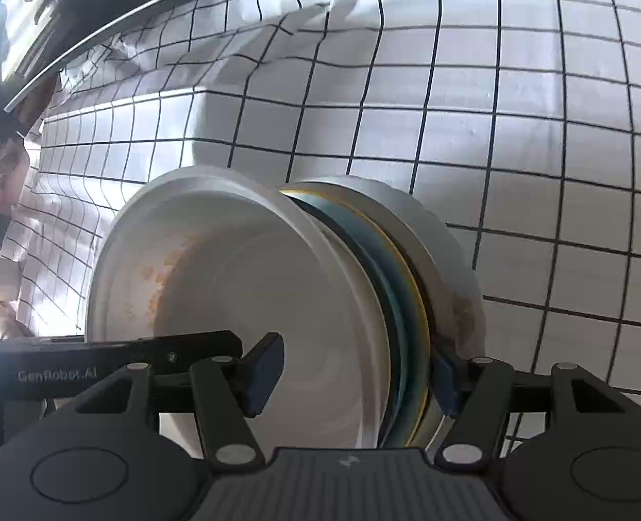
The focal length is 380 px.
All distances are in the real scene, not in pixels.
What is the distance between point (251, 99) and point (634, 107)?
0.928 feet

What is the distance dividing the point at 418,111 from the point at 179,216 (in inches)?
7.17

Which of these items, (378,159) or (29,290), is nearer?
(378,159)

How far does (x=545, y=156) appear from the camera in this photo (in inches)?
7.73

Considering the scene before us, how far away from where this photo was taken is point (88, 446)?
5.0 cm

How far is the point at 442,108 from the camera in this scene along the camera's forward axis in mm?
231

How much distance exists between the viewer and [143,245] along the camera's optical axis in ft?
0.452

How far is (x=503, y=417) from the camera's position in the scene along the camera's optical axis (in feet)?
0.207

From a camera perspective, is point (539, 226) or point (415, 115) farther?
point (415, 115)

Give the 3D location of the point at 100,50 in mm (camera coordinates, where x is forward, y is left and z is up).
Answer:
(414, 325, 296)

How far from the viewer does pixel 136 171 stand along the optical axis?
32.0 centimetres

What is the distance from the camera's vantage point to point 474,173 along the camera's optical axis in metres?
0.217

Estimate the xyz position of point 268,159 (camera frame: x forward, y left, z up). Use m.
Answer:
(0.285, 0.041, 0.079)

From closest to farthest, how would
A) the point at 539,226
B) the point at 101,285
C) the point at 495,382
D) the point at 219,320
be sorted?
1. the point at 495,382
2. the point at 101,285
3. the point at 219,320
4. the point at 539,226

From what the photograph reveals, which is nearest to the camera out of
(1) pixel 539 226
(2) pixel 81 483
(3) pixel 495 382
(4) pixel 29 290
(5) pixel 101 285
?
(2) pixel 81 483

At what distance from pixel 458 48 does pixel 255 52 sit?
0.531ft

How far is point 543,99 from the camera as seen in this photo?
0.198 metres

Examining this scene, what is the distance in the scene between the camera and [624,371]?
0.524ft

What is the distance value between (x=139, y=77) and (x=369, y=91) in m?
0.243

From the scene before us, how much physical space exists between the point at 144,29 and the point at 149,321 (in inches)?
16.87

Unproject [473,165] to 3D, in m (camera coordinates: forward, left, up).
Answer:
(0.218, -0.096, 0.059)

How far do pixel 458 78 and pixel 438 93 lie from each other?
0.063 feet

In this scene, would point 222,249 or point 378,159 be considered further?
point 378,159
